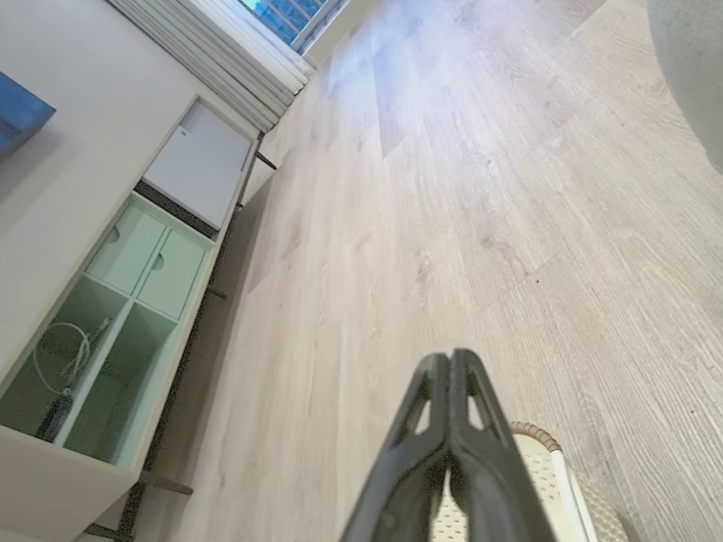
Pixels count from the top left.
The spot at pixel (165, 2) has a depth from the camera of 353 cm.
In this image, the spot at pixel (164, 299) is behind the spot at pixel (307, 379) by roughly 52 cm.
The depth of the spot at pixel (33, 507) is 135 cm.
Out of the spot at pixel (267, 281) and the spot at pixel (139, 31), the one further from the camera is the spot at pixel (139, 31).
